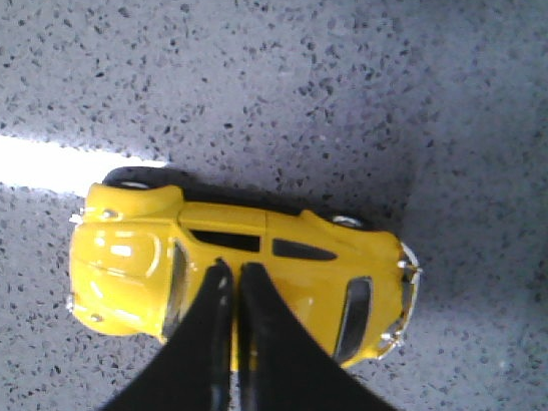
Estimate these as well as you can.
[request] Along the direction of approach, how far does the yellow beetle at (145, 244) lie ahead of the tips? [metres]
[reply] 0.028 m more.
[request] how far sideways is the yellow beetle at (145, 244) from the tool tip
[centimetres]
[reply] Just about 2.5 cm to the left.
